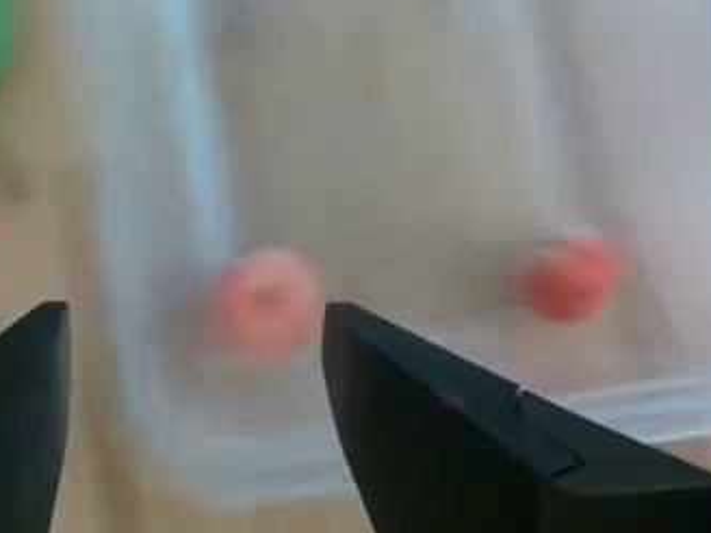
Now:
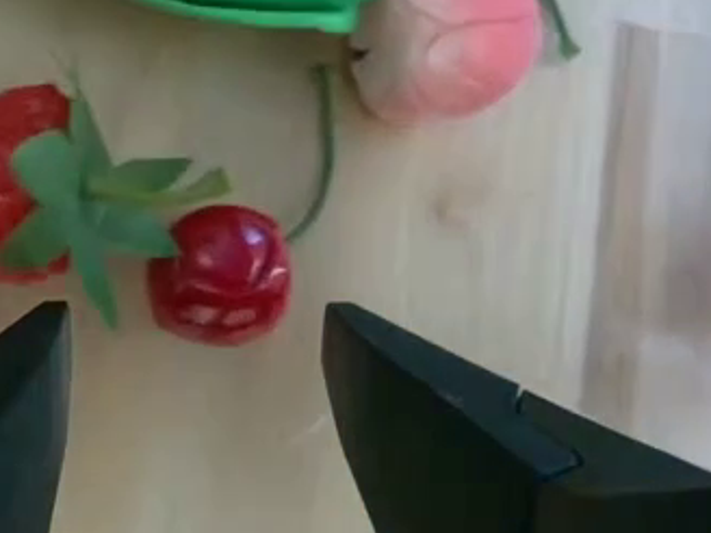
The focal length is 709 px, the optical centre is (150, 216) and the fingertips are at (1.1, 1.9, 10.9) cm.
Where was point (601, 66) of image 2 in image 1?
[47, 198]
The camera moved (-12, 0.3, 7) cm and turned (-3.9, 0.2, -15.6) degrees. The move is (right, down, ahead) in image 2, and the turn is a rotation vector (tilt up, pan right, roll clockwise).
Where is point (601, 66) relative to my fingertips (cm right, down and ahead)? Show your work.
In image 1: (47, 198)
Lens distortion: small
With the camera's turn undone = (47, 198) rotated by (3.9, -0.2, 15.6) degrees = (59, 123)
Shift in x = 59 - 601 = -542 px
Pixels from centre = 59 - 150 = -91 px
Depth = (focal length · move right - pixels from centre · move ahead) / shift = (709 · (-12) - (-91) · 7) / (-542) = (-8508 - (-637)) / (-542) = -7871 / (-542) = 14.5 cm
Right of the camera ≈ 9.4 cm
Down from the camera ≈ -3.1 cm
From the fingertips = (right, down, depth) - fingertips = (9.4, -3.1, 14.5) - (1.1, 1.9, 10.9) = (8.3, -5.0, 3.6) cm
Between the fingers? no
